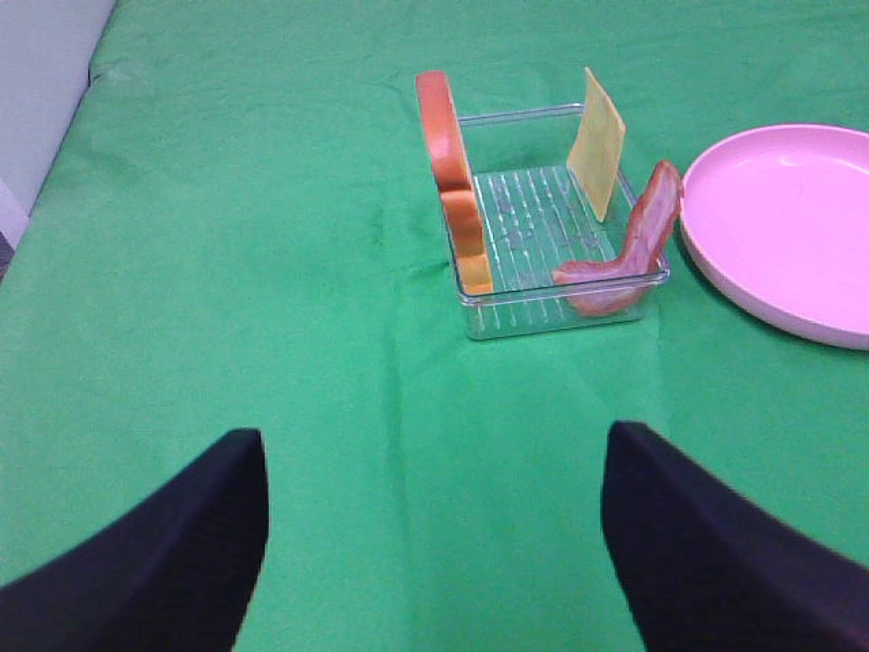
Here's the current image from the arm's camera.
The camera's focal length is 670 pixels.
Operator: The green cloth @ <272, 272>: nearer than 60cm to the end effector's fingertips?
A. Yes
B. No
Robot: A. Yes
